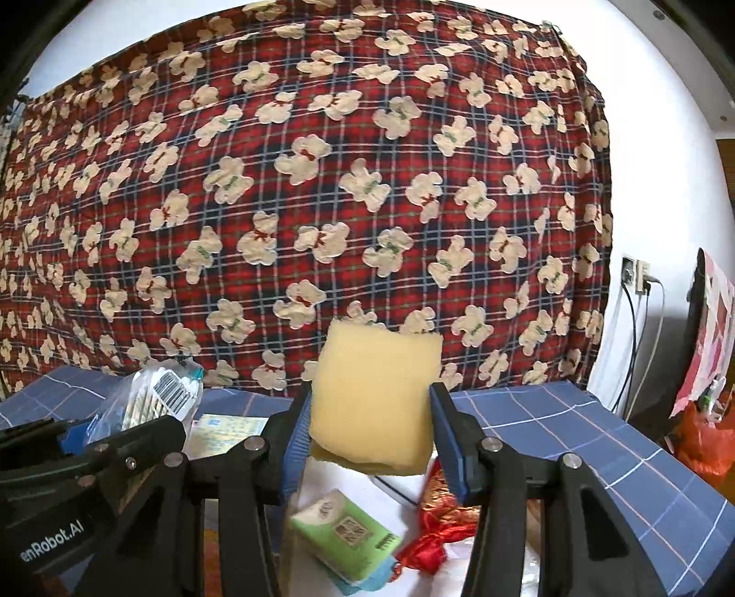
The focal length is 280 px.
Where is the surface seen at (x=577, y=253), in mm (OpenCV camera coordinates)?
(420, -128, 453)

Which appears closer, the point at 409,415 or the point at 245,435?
the point at 409,415

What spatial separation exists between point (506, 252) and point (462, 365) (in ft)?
0.68

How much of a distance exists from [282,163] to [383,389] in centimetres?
34.8

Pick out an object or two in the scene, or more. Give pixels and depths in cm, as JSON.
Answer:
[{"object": "yellow sponge", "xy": [374, 394], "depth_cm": 11.3}, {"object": "green tissue pack", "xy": [345, 532], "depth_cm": 15.3}, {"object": "knotted ornament", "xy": [436, 532], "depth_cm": 16.8}]

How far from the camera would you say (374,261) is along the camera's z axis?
0.40 m

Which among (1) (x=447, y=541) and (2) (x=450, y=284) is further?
(2) (x=450, y=284)

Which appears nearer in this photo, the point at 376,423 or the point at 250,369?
the point at 376,423

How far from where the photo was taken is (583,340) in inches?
18.13

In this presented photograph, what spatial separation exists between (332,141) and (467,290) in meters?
0.31

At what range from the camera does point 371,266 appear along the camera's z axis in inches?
15.83

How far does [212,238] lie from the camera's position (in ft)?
1.13

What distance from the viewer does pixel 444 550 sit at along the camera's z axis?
15.5cm

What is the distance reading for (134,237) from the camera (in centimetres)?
31.3

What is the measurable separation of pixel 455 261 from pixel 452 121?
0.788 feet

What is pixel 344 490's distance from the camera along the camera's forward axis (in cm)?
24.0

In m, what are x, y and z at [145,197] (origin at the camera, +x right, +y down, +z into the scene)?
(-0.350, -0.185, 0.304)

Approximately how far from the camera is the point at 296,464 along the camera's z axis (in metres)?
0.08
